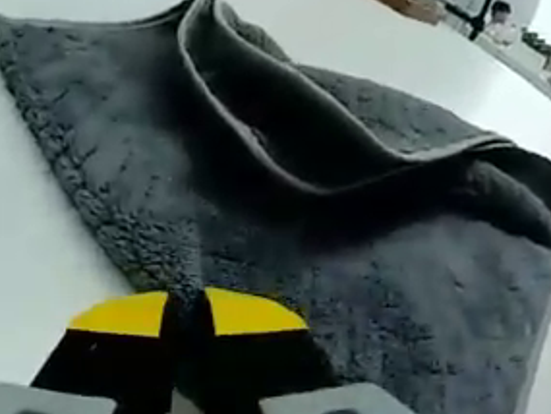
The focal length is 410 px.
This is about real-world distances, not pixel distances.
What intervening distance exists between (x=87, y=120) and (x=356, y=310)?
0.472ft

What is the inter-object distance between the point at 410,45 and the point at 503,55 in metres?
2.657

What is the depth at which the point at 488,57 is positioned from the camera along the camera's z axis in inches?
53.99

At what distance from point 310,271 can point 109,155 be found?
0.096 meters

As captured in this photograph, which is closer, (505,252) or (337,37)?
(505,252)

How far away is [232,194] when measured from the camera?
17.5cm

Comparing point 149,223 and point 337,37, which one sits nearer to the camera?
point 149,223

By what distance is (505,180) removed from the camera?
25.3 centimetres

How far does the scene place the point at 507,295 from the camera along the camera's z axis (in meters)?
0.203

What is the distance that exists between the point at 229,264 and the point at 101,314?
0.206ft

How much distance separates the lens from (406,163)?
192 millimetres

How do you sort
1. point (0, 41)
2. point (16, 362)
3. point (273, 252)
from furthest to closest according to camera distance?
point (0, 41) > point (273, 252) > point (16, 362)

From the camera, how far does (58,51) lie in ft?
0.641

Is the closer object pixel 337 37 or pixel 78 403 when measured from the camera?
pixel 78 403

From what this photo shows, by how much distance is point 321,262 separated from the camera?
16.9 cm

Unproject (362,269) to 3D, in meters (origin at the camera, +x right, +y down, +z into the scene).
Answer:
(0.038, 0.028, 0.175)

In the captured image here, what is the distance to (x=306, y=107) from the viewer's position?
191 mm

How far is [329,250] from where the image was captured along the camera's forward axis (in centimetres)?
17.6

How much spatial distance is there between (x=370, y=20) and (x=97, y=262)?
0.782 metres

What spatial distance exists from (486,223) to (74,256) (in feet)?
0.780

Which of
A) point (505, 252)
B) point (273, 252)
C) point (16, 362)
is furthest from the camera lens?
point (505, 252)

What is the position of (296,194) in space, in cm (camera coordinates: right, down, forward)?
(0.9, -0.5, 18.1)

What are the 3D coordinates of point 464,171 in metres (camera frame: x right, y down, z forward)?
(0.121, -0.016, 0.241)
